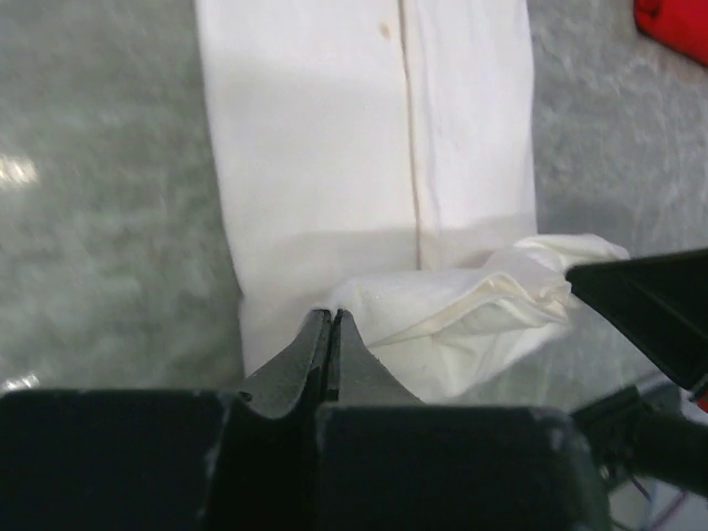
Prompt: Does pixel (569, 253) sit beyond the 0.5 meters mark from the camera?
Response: no

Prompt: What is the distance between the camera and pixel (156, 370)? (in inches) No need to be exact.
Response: 7 inches

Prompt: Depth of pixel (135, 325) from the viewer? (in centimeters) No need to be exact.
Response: 18 centimeters

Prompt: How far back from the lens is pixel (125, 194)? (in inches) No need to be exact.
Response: 7 inches

